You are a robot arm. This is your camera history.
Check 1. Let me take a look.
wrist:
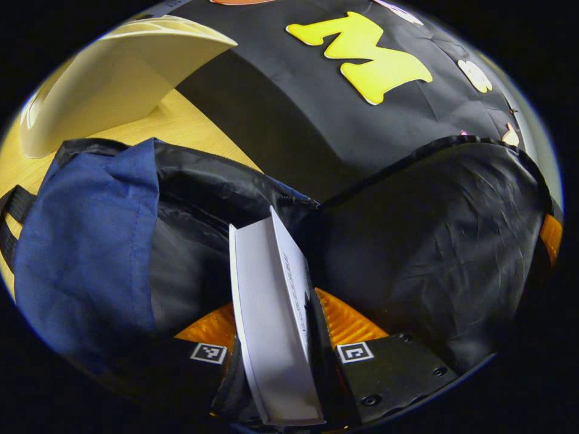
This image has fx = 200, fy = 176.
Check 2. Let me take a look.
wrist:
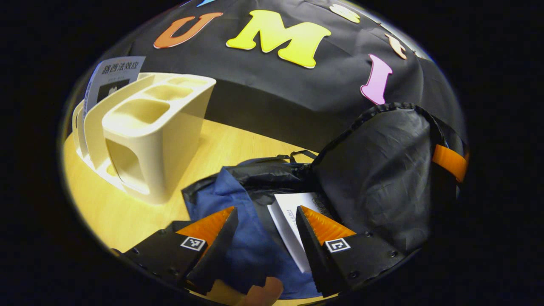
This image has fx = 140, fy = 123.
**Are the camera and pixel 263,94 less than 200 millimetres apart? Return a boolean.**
False

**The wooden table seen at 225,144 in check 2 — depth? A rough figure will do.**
Estimated at 371 millimetres.

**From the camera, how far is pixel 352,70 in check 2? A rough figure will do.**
Depth: 332 millimetres.

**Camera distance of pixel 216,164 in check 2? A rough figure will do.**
288 millimetres, roughly.

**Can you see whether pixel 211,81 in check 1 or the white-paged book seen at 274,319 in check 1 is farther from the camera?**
Pixel 211,81 in check 1 is the farther one.

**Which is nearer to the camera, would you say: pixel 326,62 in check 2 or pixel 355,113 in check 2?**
Pixel 326,62 in check 2.

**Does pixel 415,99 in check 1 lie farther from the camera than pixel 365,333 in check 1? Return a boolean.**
True

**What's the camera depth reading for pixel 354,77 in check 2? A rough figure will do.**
I'd say 347 millimetres.

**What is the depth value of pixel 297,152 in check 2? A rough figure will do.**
That's 498 millimetres.

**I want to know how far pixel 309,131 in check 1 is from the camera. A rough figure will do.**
The camera is 375 millimetres from pixel 309,131 in check 1.

